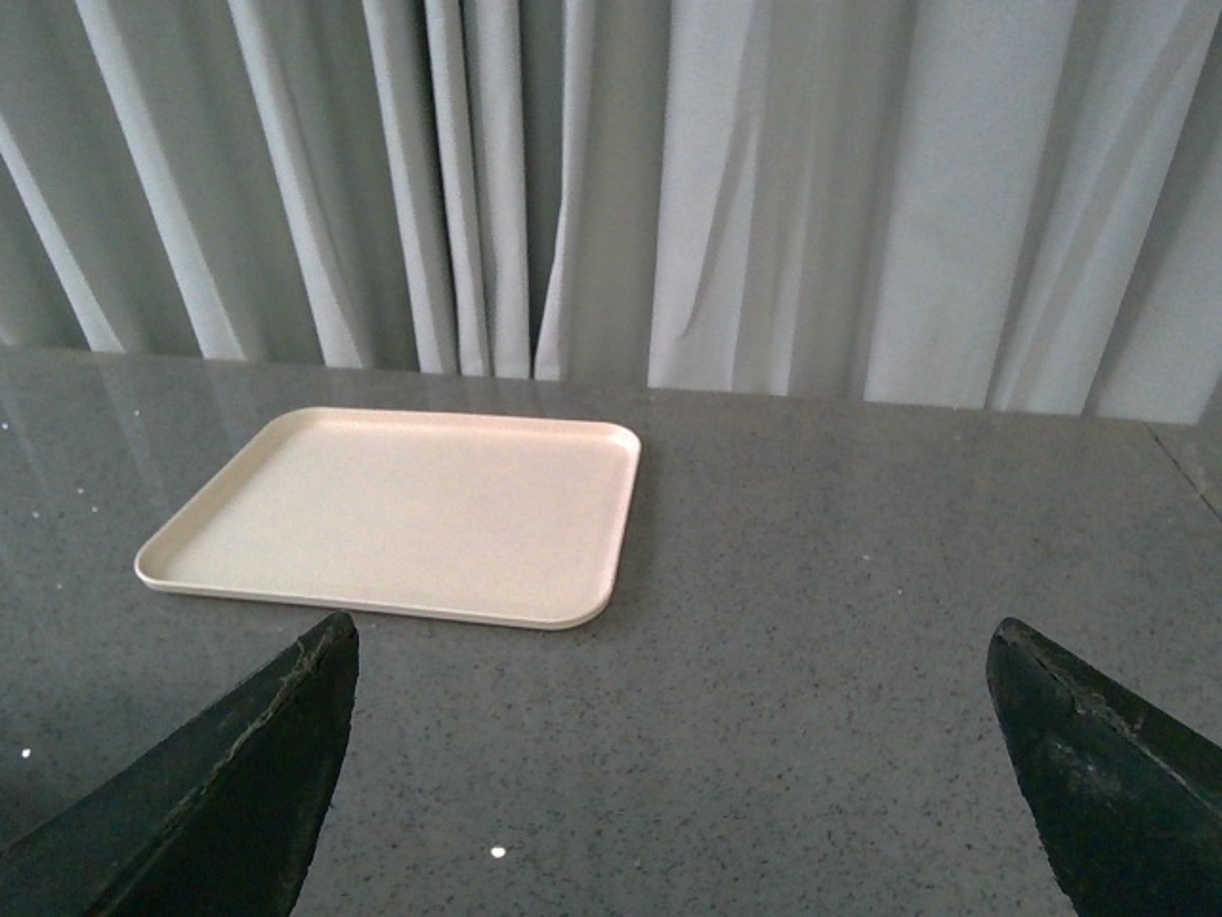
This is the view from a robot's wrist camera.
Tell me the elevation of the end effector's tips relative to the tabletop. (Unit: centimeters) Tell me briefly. The drop is 23.8 cm.
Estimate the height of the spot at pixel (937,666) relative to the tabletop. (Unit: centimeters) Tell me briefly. Its height is 0.0 cm.
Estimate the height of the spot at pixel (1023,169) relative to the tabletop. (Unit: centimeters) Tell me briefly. Its height is 20.6 cm.
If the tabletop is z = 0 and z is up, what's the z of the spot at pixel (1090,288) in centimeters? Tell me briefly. It's 12.2 cm up.
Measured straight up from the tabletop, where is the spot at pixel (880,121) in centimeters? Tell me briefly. Its height is 23.0 cm.
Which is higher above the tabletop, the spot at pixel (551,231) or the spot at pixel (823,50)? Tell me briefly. It's the spot at pixel (823,50).
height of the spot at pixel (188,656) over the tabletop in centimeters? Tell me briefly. It's 0.0 cm up.
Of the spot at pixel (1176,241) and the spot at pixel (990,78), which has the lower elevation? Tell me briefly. The spot at pixel (1176,241) is lower.
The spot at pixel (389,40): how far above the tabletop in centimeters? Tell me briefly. Its height is 28.6 cm.
